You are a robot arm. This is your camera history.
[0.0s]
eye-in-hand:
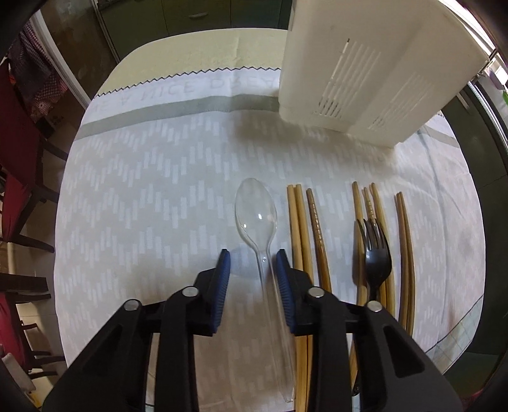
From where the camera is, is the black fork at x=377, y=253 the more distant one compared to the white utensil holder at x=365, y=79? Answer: yes
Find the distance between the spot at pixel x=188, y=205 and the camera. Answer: ~0.137 m
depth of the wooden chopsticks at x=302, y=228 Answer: ~0.134 m
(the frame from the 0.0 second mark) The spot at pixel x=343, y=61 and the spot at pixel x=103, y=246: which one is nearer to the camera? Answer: the spot at pixel x=343, y=61
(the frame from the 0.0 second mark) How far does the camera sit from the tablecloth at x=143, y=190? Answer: ~0.138 m
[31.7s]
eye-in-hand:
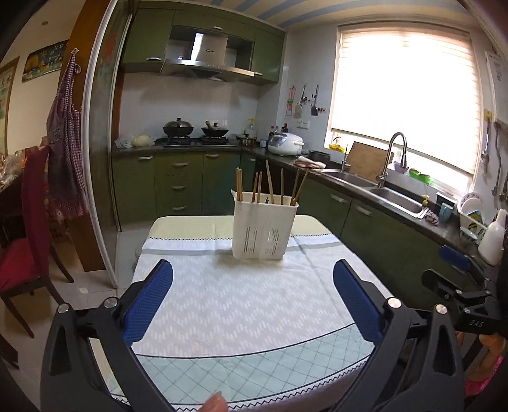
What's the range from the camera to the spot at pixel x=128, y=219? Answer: ~1.623 m
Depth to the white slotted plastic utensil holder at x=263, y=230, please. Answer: ~0.449 m
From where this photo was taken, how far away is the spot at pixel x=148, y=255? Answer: ~0.438 m
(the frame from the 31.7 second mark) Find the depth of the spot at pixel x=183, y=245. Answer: ~0.500 m
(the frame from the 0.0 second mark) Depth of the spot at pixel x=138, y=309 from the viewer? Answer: ~0.062 m
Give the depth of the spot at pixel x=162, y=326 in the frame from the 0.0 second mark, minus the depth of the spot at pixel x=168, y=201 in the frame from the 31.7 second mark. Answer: -1.707 m
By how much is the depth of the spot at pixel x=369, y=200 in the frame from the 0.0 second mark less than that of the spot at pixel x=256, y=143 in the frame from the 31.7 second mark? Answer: 2.180 m
